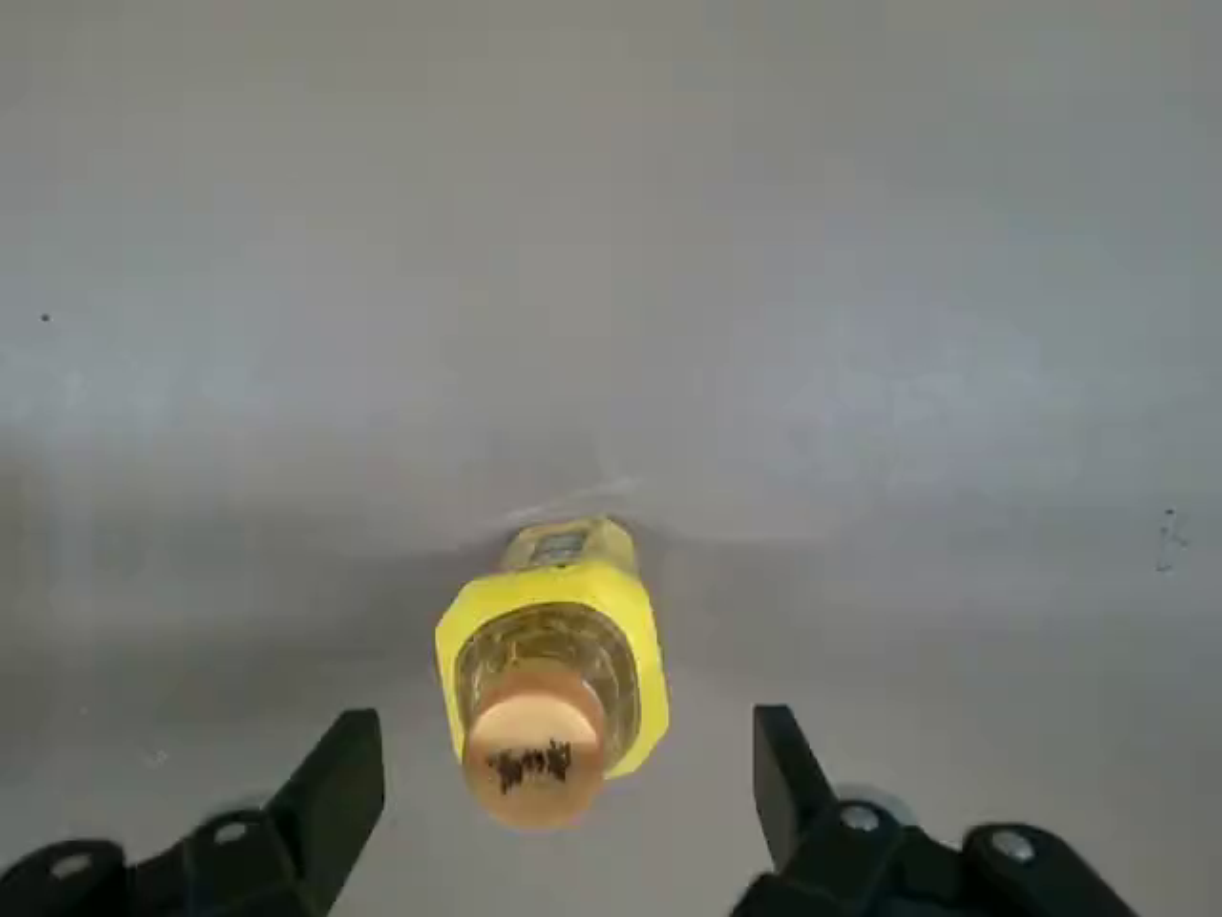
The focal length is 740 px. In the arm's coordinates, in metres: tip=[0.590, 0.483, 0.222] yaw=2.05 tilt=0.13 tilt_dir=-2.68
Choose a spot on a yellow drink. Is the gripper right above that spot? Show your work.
Yellow drink: at (550, 660)
Spot straight below the gripper: (573, 720)
Offset right in the picture ≈ -0.005 m
Offset up in the picture ≈ 0.012 m
Picture right, in the arm's axes = (cos(yaw), sin(yaw)) = (cos(2.05), sin(2.05)) = (-0.461, 0.887)
Picture up, in the arm's axes = (-sin(yaw), cos(yaw)) = (-0.887, -0.461)
Move = offset right × picture right + offset up × picture up = -0.005 × (-0.461, 0.887) + 0.012 × (-0.887, -0.461) = (-0.008, -0.010) m
Goal = tip + move = (0.590, 0.483) + (-0.008, -0.010) = (0.582, 0.473) m
Length of the move = √((-0.008)² + (-0.010)²) = 0.013 m
Lined up (within 0.02 m)? 0.013 < 0.02, so yes
